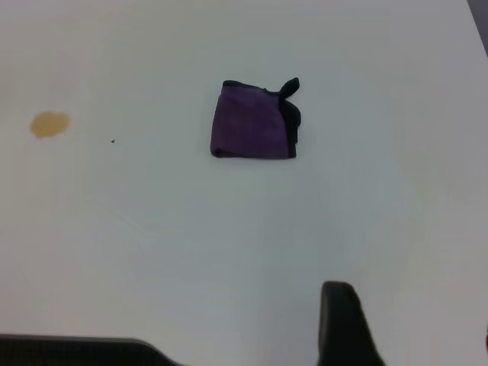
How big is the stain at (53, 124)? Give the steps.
Actual span ≈ 4.9 cm
Edges: (30, 124), (68, 124)
Span in the image = 68 − 30 = 38 px
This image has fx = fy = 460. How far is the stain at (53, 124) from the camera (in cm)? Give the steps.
Distance = focal length × actual span ÷ span in the image = 460 × 4.9 ÷ 38 = 59.3 cm
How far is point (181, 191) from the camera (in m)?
0.564
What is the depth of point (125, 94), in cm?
64.9
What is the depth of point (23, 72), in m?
0.670
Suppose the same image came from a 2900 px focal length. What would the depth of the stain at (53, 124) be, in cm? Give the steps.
Distance = focal length × actual span ÷ span in the image = 2900 × 4.9 ÷ 38 = 373.9 cm
